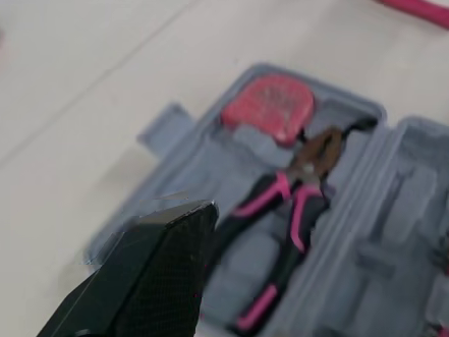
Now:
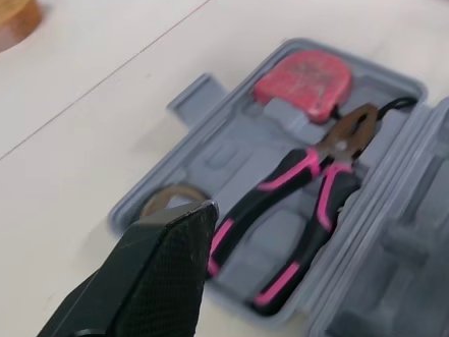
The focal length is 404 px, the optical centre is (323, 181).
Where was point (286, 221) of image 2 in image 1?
[261, 245]
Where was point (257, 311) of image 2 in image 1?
[238, 334]
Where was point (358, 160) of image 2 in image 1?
[326, 181]
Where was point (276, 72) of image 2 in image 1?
[242, 98]
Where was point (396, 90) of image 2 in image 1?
[357, 111]
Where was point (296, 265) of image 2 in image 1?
[273, 287]
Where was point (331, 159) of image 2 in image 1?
[300, 182]
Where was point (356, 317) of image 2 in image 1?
[333, 332]
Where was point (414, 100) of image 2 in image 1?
[375, 121]
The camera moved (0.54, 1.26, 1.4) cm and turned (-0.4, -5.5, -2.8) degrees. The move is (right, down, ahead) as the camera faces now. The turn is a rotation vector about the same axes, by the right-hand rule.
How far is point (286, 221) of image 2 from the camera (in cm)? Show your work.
Match in image 1: (261, 245)
Lens distortion: small
Corrected for the turn = (261, 245) rotated by (0.4, 5.5, 2.8) degrees = (297, 239)
Disparity in y = 239 - 221 = 18 px
Pixels from centre = 239 - 181 = 58 px
Depth = (focal length × move down - pixels from centre × move ahead) / disparity = (404 × 1.26 - 58 × 1.4) / 18 = (509.04 - 81.2) / 18 = 427.84 / 18 = 23.8 cm
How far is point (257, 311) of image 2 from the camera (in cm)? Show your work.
Match in image 1: (238, 334)
Lens distortion: small
Corrected for the turn = (238, 334) rotated by (0.4, 5.5, 2.8) degrees = (271, 325)
Disparity in x = 271 - 257 = 14 px
Pixels from centre = 271 - 323 = -52 px
Depth = (focal length × move right - pixels from centre × move ahead) / disparity = (404 × 0.54 - (-52) × 1.4) / 14 = (218.16 - (-72.8)) / 14 = 290.96 / 14 = 20.8 cm
